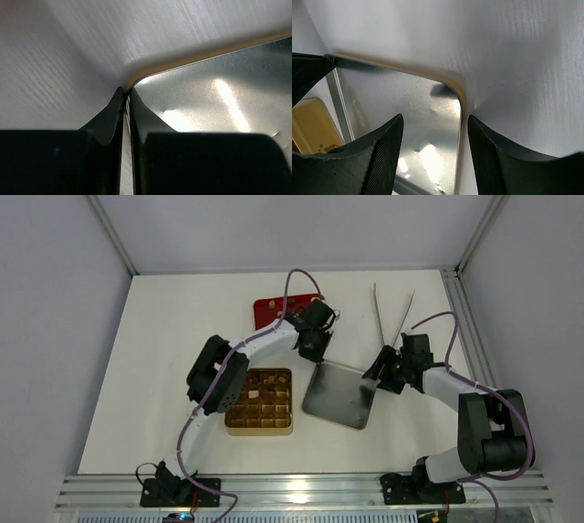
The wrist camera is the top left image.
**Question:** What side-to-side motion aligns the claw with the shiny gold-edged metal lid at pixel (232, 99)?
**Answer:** 8.1 centimetres to the right

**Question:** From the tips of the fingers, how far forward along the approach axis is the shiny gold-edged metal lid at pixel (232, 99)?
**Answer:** Approx. 0.6 centimetres

